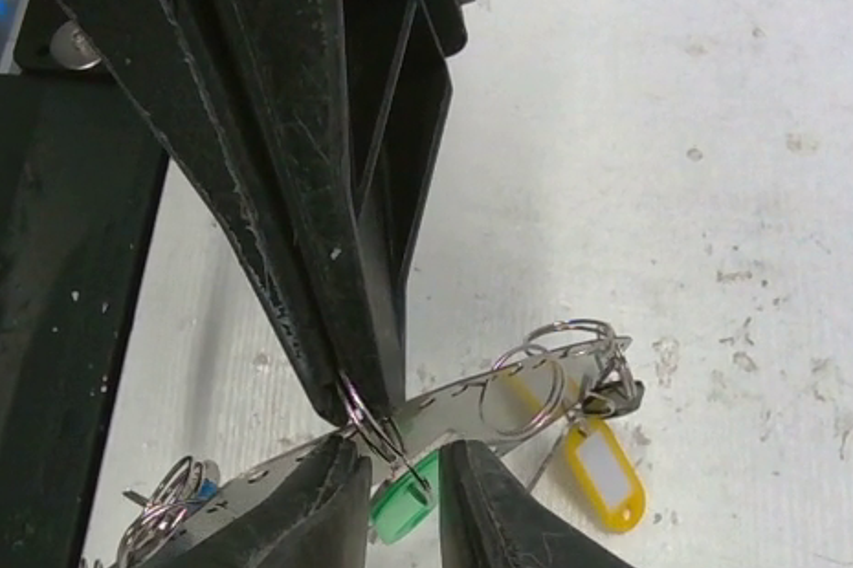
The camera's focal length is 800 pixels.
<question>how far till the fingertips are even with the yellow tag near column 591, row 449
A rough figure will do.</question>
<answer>Around 0.09 m to go.</answer>
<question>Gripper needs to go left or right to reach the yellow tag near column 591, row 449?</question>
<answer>Right!</answer>
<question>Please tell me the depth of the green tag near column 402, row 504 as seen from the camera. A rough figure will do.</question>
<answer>Estimated at 0.16 m.</answer>
